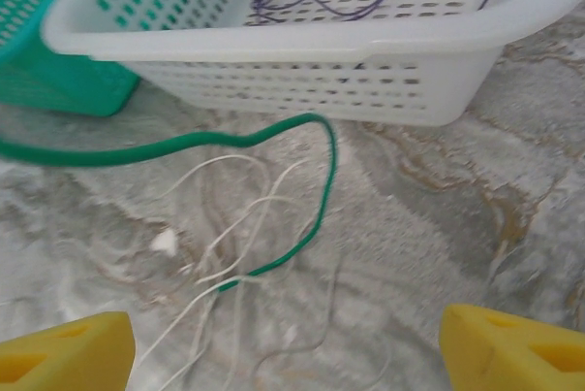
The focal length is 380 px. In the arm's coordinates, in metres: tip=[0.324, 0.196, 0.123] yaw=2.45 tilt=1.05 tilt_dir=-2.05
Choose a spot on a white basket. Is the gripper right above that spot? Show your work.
White basket: at (408, 65)
Going straight down, the gripper lands at: (363, 370)
Error right in the picture ≈ 0.046 m
Error up in the picture ≈ 0.098 m
Picture right, in the arm's axes = (cos(yaw), sin(yaw)) = (cos(2.45), sin(2.45)) = (-0.770, 0.638)
Picture up, in the arm's axes = (-sin(yaw), cos(yaw)) = (-0.638, -0.770)
Move = error right × picture right + error up × picture up = 0.046 × (-0.770, 0.638) + 0.098 × (-0.638, -0.770) = (-0.098, -0.046) m
New position = tip + move = (0.324, 0.196) + (-0.098, -0.046) = (0.226, 0.150) m
Distance to move = √((-0.098)² + (-0.046)²) = 0.108 m
Lined up (within 0.02 m)? 0.108 ≥ 0.02, so no
